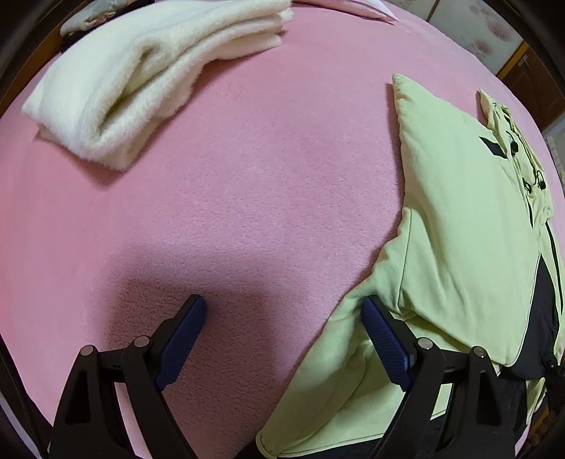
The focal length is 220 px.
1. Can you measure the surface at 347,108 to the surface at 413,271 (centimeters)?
14.7 centimeters
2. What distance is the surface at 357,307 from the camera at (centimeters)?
12.0 centimeters
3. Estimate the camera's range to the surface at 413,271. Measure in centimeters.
12.0 centimeters
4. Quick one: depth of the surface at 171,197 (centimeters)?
13.4 centimeters
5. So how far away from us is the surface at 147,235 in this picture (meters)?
0.126 meters
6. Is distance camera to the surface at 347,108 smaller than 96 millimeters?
no
